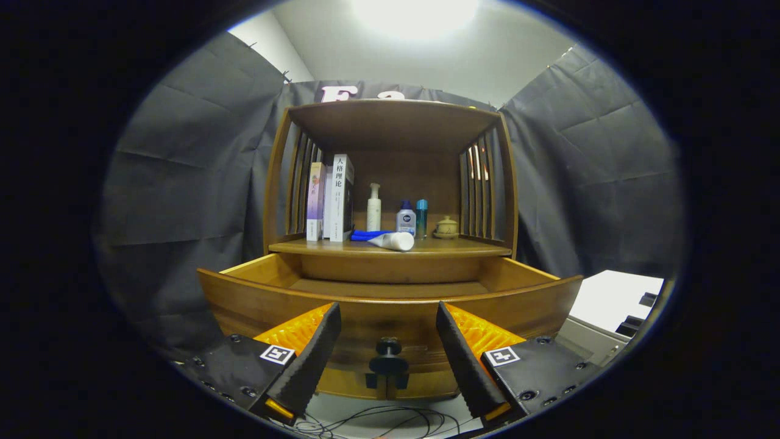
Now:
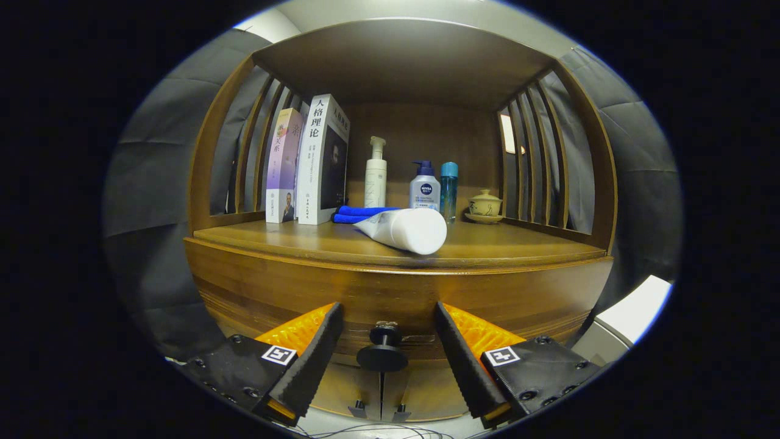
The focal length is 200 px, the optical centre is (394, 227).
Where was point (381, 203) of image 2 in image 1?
[378, 228]
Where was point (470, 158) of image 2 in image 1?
[438, 190]
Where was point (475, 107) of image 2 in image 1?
[443, 152]
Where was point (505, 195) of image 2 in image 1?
[462, 217]
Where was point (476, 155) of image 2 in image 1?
[442, 190]
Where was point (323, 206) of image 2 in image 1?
[344, 230]
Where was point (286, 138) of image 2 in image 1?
[319, 185]
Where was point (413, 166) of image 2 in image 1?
[398, 202]
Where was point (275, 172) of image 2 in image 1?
[313, 208]
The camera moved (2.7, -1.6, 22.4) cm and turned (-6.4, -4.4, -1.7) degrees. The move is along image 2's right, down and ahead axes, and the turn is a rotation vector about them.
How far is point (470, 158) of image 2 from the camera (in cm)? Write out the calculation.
Same point in image 1: (438, 190)
Lens distortion: too large to triangulate
Depth by eye ≈ 46.4 cm
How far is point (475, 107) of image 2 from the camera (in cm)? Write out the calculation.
Same point in image 1: (443, 152)
Lens distortion: too large to triangulate
Depth by eye ≈ 42.3 cm
